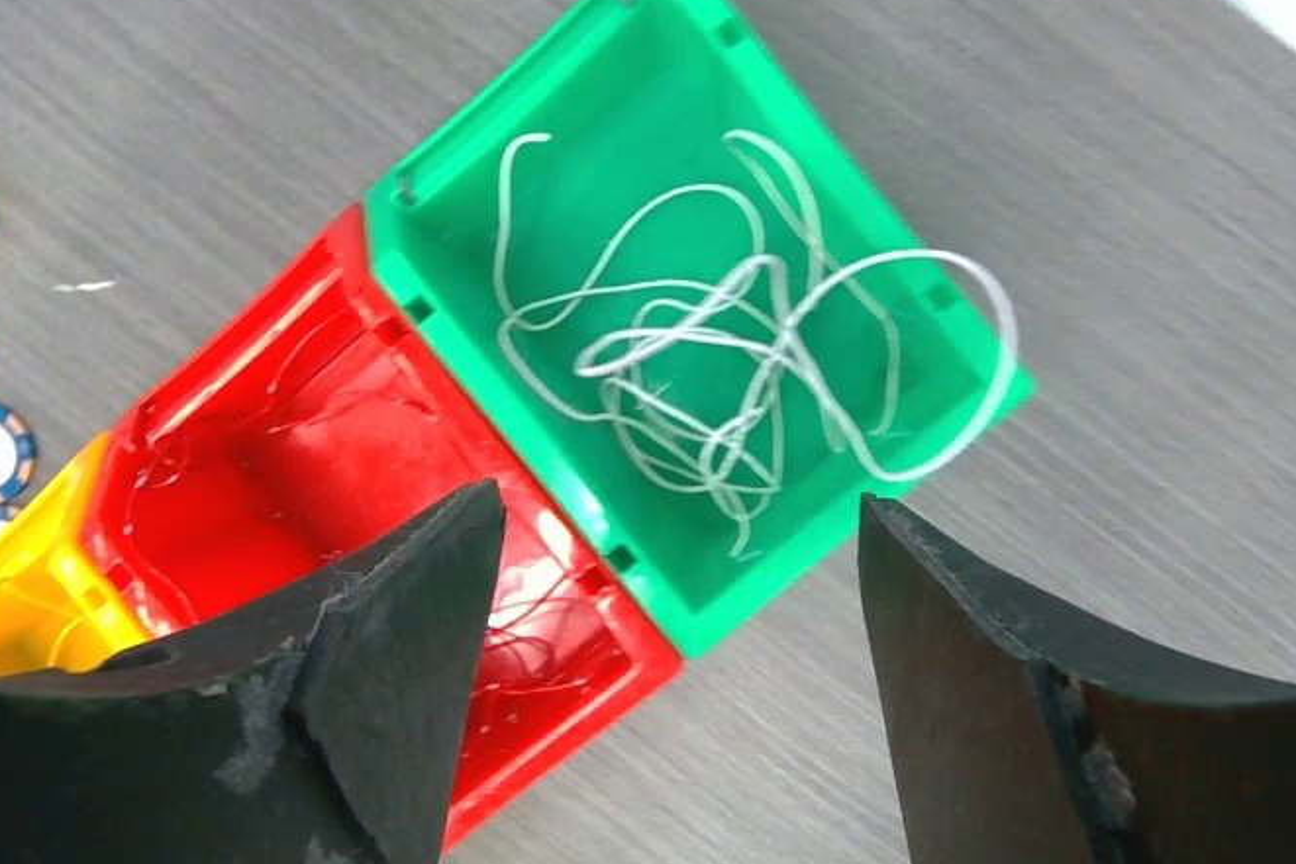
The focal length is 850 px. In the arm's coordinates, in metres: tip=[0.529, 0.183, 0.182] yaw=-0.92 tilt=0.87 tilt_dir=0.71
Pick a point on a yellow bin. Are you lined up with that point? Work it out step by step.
Yellow bin: pixel (26, 614)
Going straight down, the gripper lands at: (715, 453)
Gap right in the picture ≈ -0.246 m
Gap up in the picture ≈ -0.059 m
Picture right, in the arm's axes = (cos(yaw), sin(yaw)) = (cos(-0.92), sin(-0.92)) = (0.606, -0.796)
Picture up, in the arm's axes = (-sin(yaw), cos(yaw)) = (0.796, 0.606)
Move = gap right * picture right + gap up * picture up = -0.246 * (0.606, -0.796) + (-0.059) * (0.796, 0.606) = (-0.196, 0.160) m
Goal = tip + move = (0.529, 0.183) + (-0.196, 0.160) = (0.333, 0.343) m
Length of the move = sqrt((-0.196)^2 + 0.160^2) = 0.253 m
Lined up (within 0.02 m)? 0.253 >= 0.02, so no
